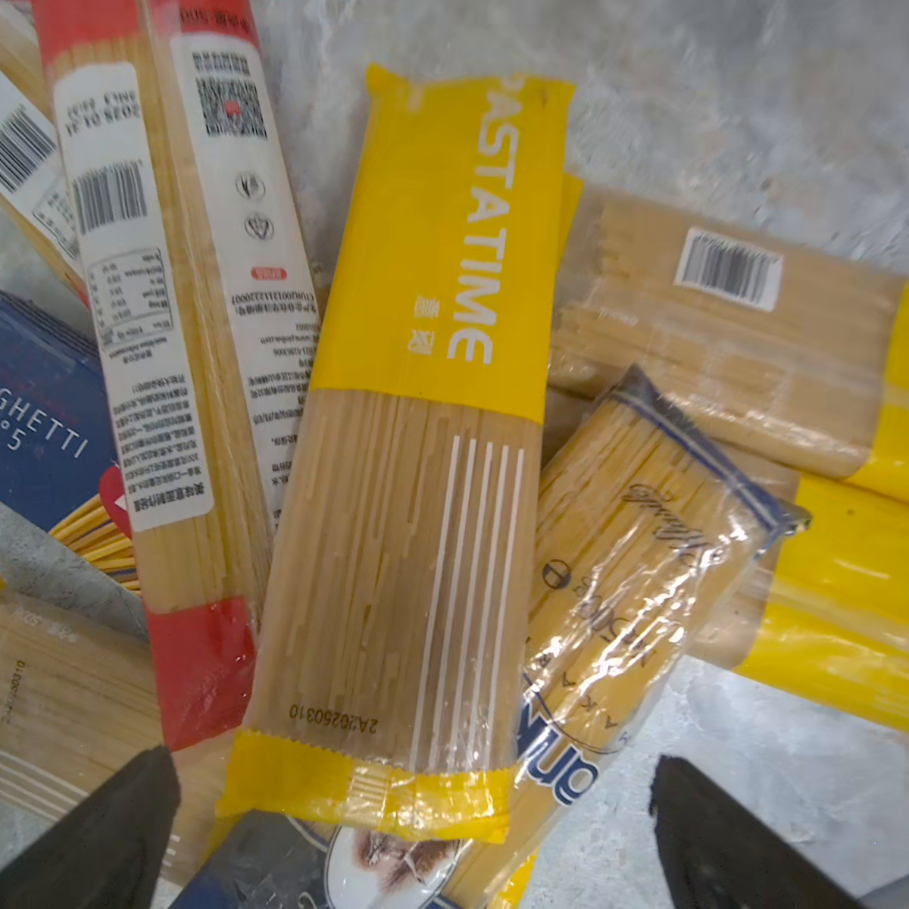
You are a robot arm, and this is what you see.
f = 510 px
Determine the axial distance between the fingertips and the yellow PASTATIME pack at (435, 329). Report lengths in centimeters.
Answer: 11.8
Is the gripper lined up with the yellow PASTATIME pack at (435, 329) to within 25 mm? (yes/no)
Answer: No
